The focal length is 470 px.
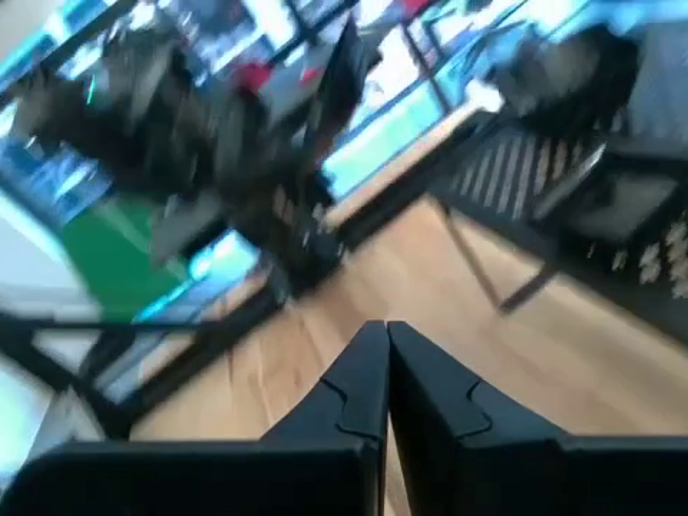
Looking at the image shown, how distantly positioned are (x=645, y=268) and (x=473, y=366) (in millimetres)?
232

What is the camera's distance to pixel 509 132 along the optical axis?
0.368m

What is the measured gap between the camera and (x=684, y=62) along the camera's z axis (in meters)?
0.305

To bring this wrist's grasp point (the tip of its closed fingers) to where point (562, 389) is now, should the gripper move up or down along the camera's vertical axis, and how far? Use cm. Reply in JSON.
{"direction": "down", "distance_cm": 8.2}

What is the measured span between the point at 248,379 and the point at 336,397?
57.7cm

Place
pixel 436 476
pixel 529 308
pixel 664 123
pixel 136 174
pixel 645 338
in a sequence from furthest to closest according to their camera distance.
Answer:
pixel 529 308 → pixel 136 174 → pixel 645 338 → pixel 664 123 → pixel 436 476

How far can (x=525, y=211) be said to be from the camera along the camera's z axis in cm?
28.6

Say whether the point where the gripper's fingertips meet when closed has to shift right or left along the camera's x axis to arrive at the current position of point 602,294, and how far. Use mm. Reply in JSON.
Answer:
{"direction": "right", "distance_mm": 108}

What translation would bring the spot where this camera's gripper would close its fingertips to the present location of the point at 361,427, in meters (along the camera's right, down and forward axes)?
(-0.009, 0.003, -0.049)

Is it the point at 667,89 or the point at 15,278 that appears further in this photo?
the point at 15,278

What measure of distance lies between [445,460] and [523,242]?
0.738ft

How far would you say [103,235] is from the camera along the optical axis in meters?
3.064

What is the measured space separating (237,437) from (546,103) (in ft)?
1.529

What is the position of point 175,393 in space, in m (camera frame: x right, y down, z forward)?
(-0.253, 0.204, 0.696)

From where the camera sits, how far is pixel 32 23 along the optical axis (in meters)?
2.931

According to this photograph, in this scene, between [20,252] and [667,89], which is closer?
[667,89]

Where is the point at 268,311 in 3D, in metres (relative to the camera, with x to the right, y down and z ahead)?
(-0.112, 0.080, 0.694)

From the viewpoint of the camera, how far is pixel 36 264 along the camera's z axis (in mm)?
3155

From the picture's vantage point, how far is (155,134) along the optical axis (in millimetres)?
360

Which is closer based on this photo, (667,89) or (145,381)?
(667,89)

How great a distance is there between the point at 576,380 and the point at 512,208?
0.154 meters

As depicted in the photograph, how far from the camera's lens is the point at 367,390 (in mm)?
71

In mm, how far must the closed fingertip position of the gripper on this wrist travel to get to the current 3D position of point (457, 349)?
355

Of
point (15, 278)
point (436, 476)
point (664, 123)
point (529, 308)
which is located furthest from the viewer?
point (15, 278)

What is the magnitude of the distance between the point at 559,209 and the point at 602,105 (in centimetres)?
10.1

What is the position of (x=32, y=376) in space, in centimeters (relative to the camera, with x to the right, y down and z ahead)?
(-41.6, 15.8, 61.5)

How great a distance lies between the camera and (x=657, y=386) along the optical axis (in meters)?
0.317
